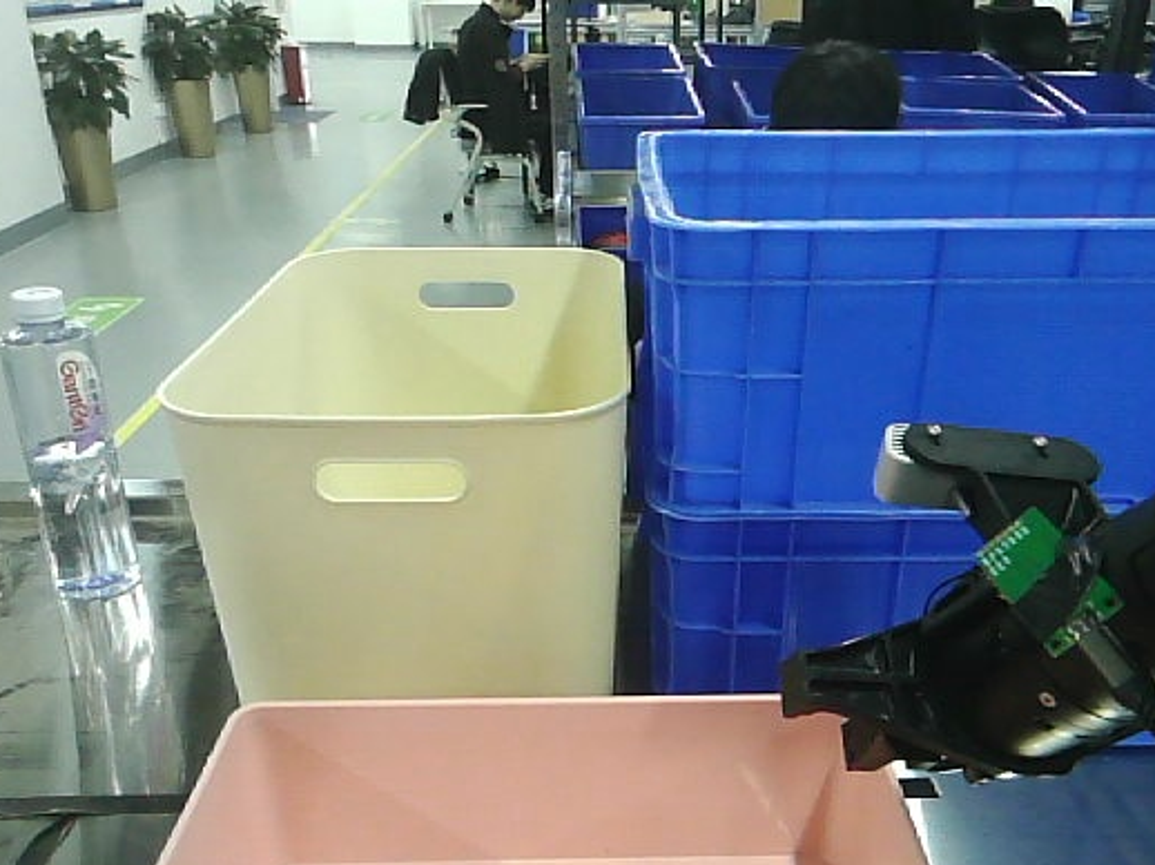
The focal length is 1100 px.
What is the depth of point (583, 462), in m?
0.576
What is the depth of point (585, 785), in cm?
57.6
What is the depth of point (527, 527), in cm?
58.6
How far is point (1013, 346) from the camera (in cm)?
57.6
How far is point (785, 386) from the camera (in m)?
0.578
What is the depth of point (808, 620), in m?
0.644
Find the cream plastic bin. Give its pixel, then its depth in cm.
(406, 478), 94.6 cm
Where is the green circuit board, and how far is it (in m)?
(1029, 554), 0.341 m
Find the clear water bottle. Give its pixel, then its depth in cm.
(54, 364), 77.1 cm
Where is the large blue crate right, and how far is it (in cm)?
(803, 297), 55.8 cm
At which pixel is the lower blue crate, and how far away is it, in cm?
(728, 594), 63.8 cm
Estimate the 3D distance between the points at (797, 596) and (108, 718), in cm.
45.4
